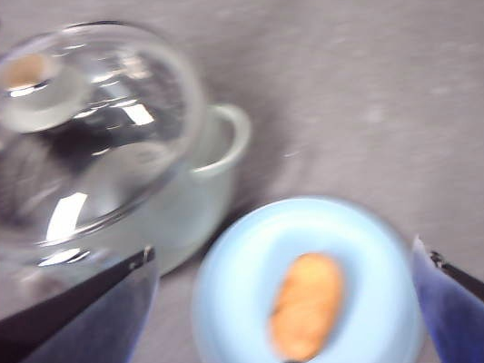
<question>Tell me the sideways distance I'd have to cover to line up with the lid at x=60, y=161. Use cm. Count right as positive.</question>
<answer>-24.2</answer>
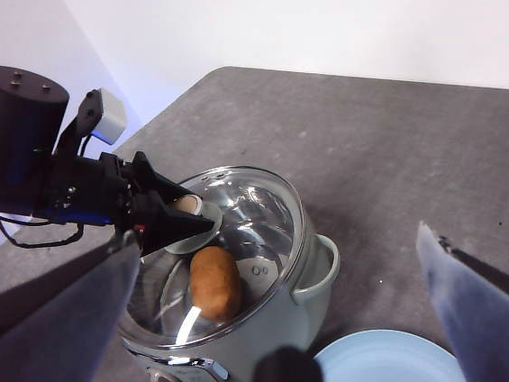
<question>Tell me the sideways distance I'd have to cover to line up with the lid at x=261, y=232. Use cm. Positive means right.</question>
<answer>-2.6</answer>
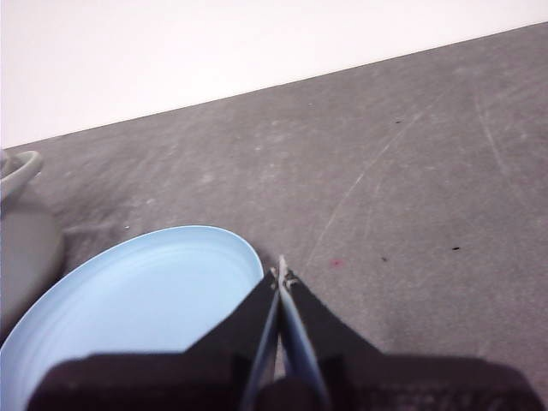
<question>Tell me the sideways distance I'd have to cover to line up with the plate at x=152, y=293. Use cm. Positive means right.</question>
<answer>-10.6</answer>
